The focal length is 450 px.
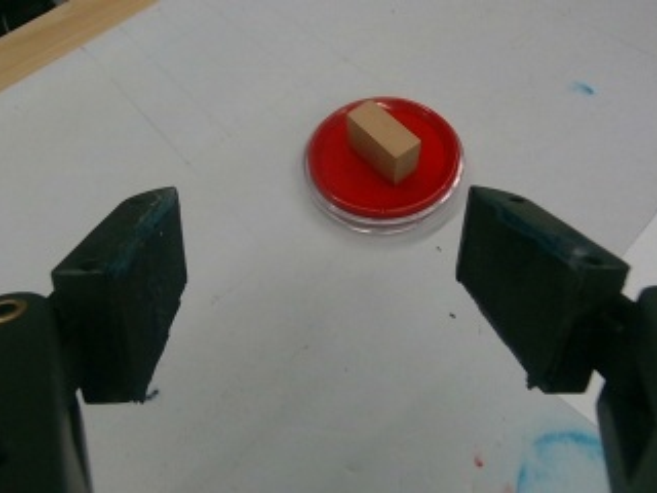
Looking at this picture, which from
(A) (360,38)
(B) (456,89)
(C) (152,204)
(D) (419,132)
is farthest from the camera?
(A) (360,38)

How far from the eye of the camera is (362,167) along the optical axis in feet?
0.739

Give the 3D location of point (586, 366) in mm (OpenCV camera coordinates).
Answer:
(46, 22, 83)

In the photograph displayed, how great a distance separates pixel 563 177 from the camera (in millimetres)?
230

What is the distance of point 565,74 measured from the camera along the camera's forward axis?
0.860ft

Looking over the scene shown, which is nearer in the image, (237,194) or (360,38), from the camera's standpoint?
(237,194)

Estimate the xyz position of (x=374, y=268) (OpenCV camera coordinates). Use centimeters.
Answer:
(2.1, 1.0, 21.3)

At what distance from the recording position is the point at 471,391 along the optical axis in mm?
185

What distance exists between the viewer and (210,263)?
0.220 metres

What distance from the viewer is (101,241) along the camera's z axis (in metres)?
0.079

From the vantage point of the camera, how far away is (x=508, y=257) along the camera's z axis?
0.314 ft

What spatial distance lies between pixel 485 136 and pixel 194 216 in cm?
16.3

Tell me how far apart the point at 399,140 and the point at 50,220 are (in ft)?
0.637

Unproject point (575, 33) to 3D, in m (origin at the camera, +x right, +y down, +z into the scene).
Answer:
(0.149, -0.128, 0.277)

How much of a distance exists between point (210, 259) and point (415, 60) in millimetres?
174

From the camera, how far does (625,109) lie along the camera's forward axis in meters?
0.248

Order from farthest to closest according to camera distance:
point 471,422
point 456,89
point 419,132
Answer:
point 456,89
point 419,132
point 471,422

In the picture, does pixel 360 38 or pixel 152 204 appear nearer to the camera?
pixel 152 204

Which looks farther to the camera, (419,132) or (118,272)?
(419,132)

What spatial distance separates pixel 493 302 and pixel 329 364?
0.107m

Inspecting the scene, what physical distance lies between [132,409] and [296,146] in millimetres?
158

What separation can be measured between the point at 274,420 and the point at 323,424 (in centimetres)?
2.1

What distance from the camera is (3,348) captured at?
6.0cm
